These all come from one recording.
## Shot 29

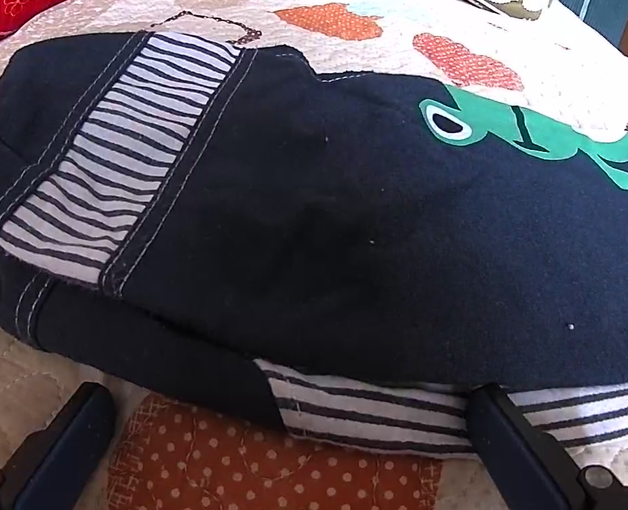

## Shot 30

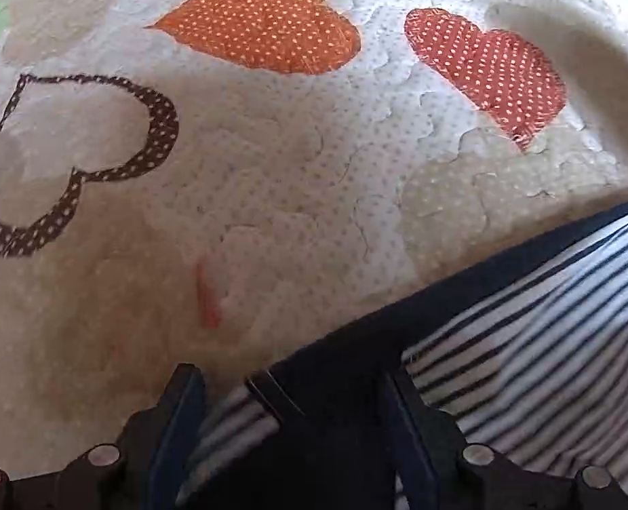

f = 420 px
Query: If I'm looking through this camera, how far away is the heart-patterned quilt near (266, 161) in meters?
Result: 0.151
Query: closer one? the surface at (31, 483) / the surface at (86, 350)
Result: surface at (31, 483)
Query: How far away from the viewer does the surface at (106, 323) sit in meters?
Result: 0.122
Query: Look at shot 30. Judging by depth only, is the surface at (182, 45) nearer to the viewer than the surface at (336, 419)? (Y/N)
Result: N
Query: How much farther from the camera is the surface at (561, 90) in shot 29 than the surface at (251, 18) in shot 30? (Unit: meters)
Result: 0.089
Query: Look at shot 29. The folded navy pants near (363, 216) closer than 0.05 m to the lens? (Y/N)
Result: N
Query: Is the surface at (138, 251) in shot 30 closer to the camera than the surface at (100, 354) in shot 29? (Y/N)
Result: N
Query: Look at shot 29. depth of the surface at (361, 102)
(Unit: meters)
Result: 0.174
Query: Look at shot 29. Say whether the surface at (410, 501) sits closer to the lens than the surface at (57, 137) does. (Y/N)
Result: Y
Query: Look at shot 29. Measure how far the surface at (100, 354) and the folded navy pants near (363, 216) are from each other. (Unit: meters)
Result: 0.086
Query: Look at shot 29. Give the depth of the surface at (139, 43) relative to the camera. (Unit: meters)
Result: 0.150
